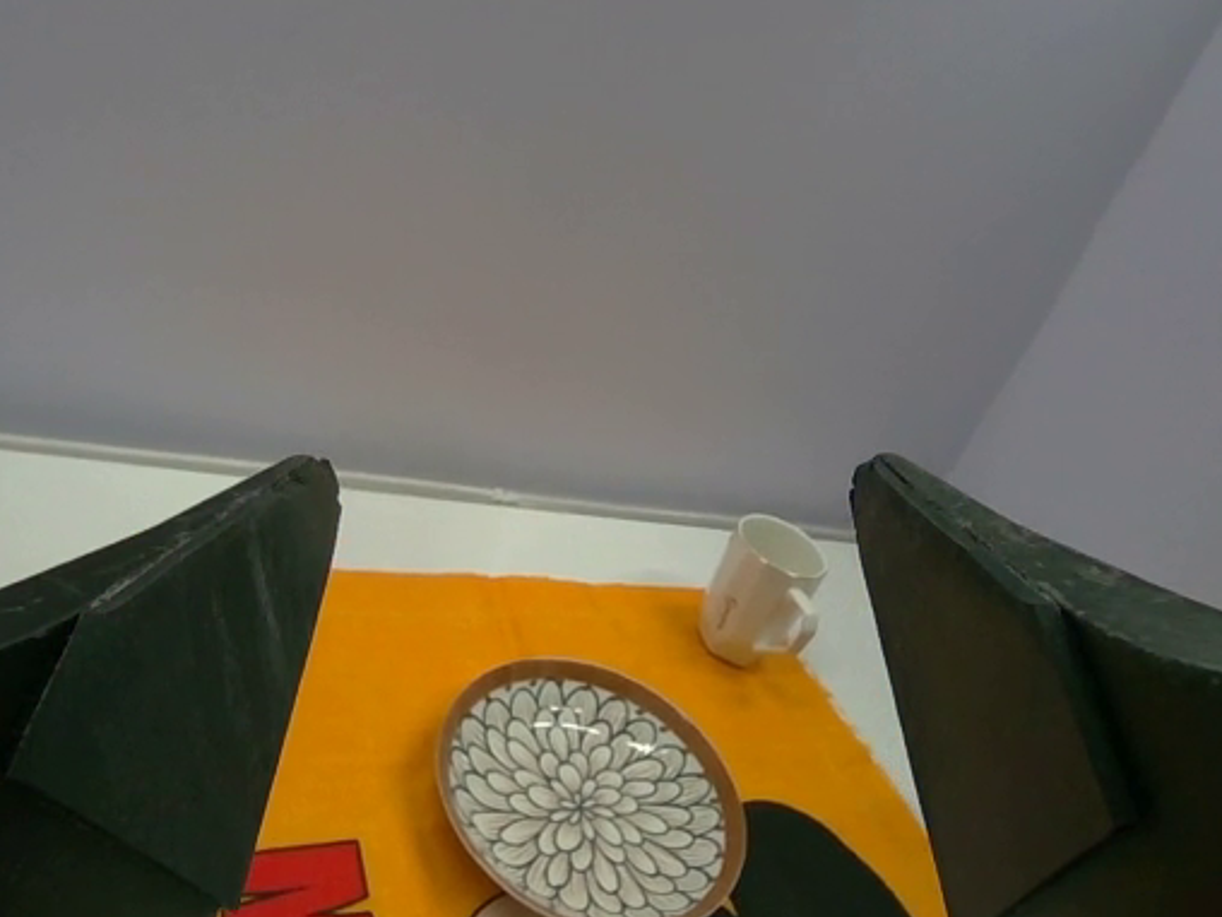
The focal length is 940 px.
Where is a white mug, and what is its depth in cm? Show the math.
Position in the image: (756, 610)
Edge pixels: (738, 663), (796, 528)
Span in pixels = √((796 - 738)² + (663 - 528)²) = 147 px
Real span ≈ 12.5 cm
Depth = focal length × real span / span in pixels = 940 × 12.5 / 147 = 79.9 cm
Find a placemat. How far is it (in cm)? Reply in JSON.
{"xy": [362, 850], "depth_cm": 52.0}
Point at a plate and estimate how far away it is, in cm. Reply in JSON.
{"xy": [585, 790], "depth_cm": 61.2}
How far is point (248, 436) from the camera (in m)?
0.806
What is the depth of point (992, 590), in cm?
9.5
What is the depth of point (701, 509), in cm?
103.9
